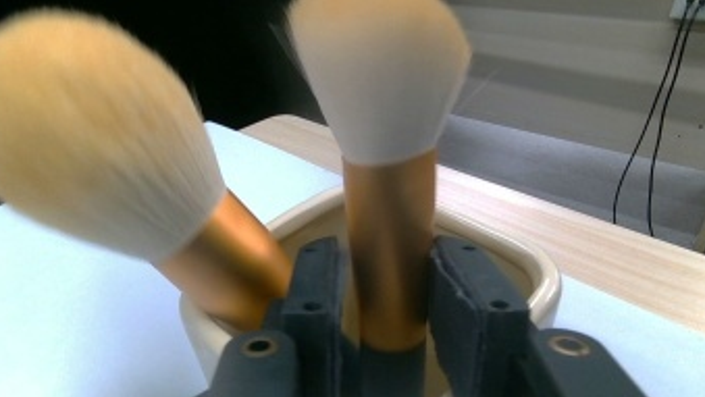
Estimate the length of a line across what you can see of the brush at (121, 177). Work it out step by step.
Physical size ≈ 3.8 cm
Edge pixels: (88, 239), (176, 76)
Size in pixels = √((176 - 88)² + (239 - 76)²) = 185 px
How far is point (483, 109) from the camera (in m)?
1.410
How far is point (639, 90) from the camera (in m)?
1.104
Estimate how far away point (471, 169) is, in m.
1.631
